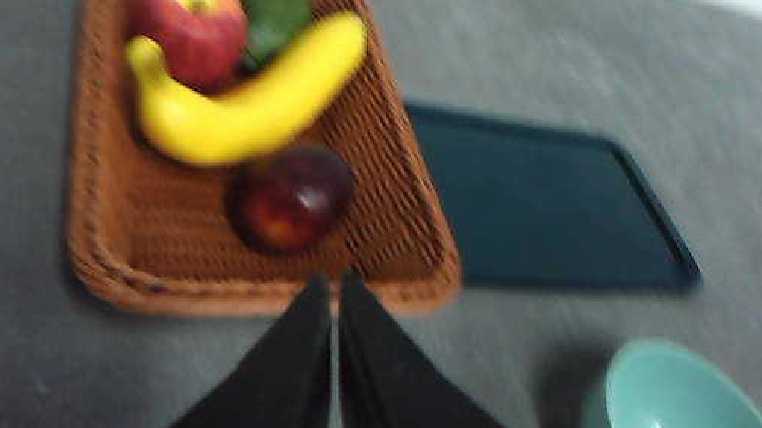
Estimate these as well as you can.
[request] right shift needed to reach the red apple at (188, 8)? Answer yes or no.
[reply] No.
[request] right shift needed to reach the plum? Answer yes or no.
[reply] No.
[request] right shift needed to reach the yellow banana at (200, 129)? Answer yes or no.
[reply] No.
[request] right shift needed to reach the wicker basket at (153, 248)? Answer yes or no.
[reply] No.
[request] right shift needed to reach the bowl at (665, 422)? Answer yes or no.
[reply] Yes.
[request] For the bowl at (665, 422), give the up-or-down offset from the gripper's boresight in the wrist image.
[reply] I'd say 242 mm down.
